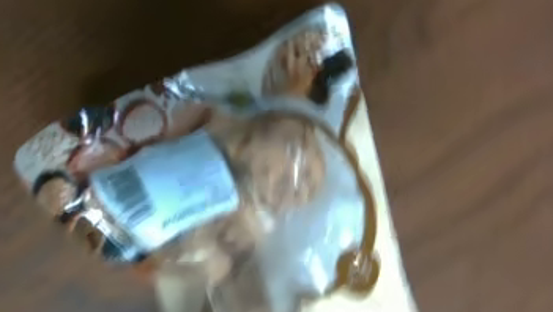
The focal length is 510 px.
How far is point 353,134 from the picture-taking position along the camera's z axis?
9.47 inches

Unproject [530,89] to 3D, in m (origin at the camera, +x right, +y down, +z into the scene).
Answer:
(0.121, -0.032, 0.270)

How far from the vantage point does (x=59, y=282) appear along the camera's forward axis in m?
0.23

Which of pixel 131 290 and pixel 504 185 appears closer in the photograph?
pixel 131 290

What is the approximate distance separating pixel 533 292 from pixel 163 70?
0.21 metres

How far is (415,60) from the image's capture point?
0.857 ft

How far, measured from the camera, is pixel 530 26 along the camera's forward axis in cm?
27.2

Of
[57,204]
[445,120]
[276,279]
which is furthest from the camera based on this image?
[445,120]

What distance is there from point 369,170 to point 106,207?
12.1 centimetres

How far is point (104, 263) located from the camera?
22.9 cm

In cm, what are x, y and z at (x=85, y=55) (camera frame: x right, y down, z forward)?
(-9.0, -4.8, 23.5)

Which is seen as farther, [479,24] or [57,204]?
[479,24]

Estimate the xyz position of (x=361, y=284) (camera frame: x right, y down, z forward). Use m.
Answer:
(0.039, 0.060, 0.242)

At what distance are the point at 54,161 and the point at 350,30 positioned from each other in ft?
0.50

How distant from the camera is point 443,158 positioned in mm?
260

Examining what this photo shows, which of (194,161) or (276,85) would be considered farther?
(276,85)

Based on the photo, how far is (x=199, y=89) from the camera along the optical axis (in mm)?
210

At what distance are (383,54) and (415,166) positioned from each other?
0.06 m

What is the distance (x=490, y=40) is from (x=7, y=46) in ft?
0.76

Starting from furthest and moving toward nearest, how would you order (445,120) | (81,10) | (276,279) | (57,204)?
(445,120)
(81,10)
(276,279)
(57,204)

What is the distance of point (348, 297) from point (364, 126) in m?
0.08

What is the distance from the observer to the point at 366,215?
0.795 feet

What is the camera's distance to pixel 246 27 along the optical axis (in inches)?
9.81
